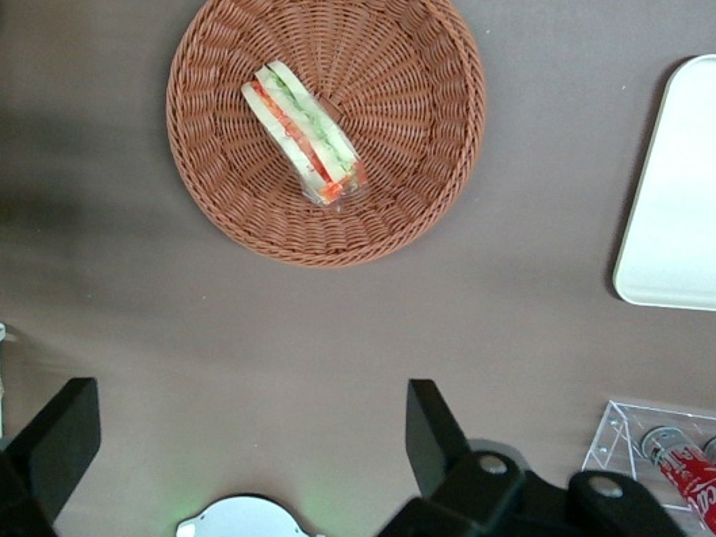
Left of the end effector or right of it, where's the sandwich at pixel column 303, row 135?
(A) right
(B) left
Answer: (A)
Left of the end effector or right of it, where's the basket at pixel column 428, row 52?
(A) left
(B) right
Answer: (B)
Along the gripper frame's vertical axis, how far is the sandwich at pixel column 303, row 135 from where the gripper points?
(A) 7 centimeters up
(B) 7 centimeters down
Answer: (A)
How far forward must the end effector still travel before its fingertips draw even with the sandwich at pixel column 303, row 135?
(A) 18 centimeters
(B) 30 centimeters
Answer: (B)
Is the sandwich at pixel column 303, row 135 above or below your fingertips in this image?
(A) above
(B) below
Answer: (A)
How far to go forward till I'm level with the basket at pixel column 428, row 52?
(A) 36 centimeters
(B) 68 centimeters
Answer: (A)
